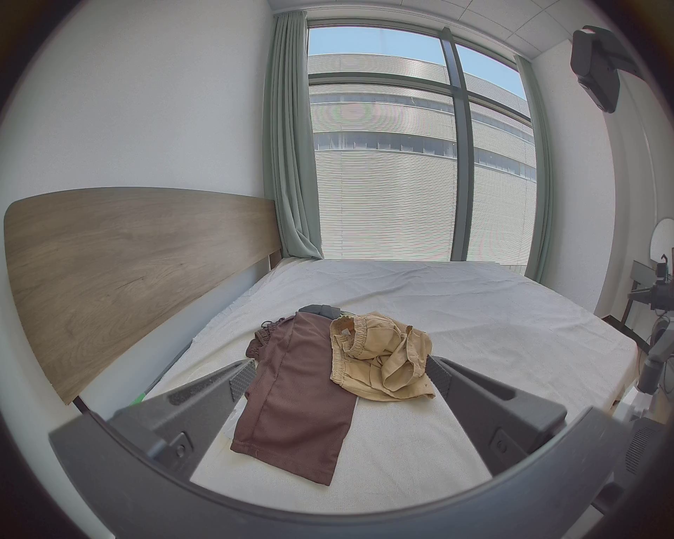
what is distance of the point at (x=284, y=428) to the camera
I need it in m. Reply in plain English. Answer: From the lens, the point at (x=284, y=428) is about 0.25 meters away.
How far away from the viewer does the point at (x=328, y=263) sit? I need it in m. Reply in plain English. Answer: Seen from the camera, the point at (x=328, y=263) lies at a depth of 1.35 meters.
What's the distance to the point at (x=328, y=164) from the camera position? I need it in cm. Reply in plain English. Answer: Seen from the camera, the point at (x=328, y=164) lies at a depth of 132 centimeters.
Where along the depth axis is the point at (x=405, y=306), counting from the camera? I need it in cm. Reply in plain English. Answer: From the viewpoint of this photo, the point at (x=405, y=306) is 72 centimeters away.
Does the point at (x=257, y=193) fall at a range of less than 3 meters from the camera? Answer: Yes.
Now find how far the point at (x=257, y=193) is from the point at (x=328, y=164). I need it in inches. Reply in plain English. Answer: The vector from the point at (x=328, y=164) to the point at (x=257, y=193) has a length of 24 inches.
